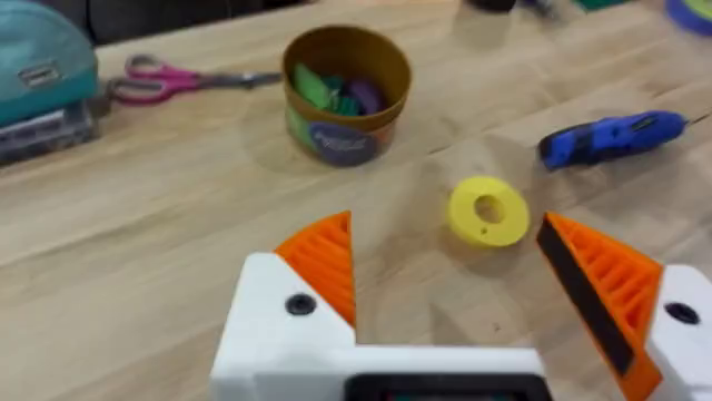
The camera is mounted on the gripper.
(1) Please work out how wide the screwdriver seen at x=616, y=137 is. Answer in cm. Format: JSON
Solution: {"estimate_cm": 5.0}
(2) For this image, determine the depth of the screwdriver seen at x=616, y=137. Answer in cm. Format: JSON
Solution: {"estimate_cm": 49.8}
